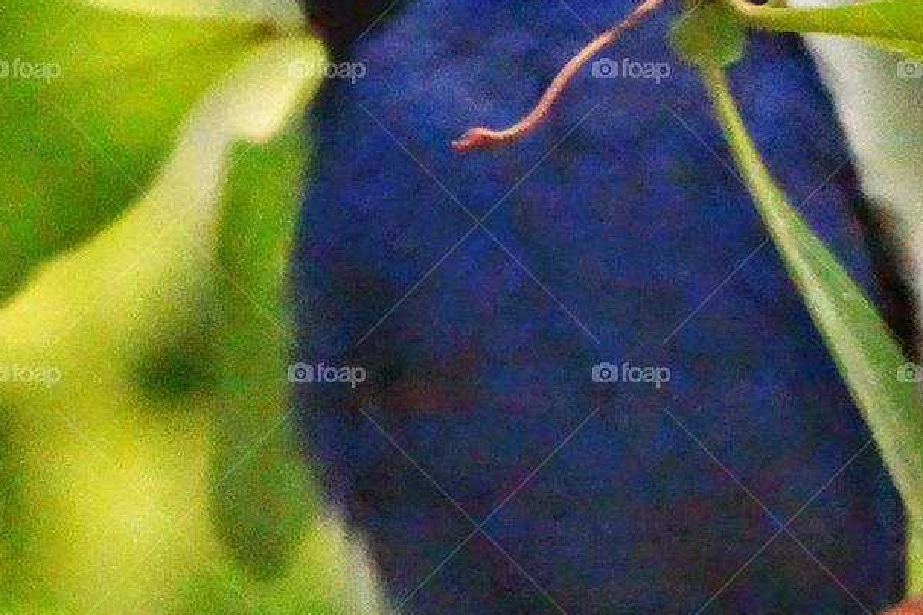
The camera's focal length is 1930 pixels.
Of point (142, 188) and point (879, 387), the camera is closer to point (879, 387).
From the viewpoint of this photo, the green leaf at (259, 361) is 0.13 m away.
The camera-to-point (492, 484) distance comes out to 0.13 m.
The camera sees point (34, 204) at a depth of 0.13 m.
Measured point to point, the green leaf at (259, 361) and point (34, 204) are 0.02 m apart.
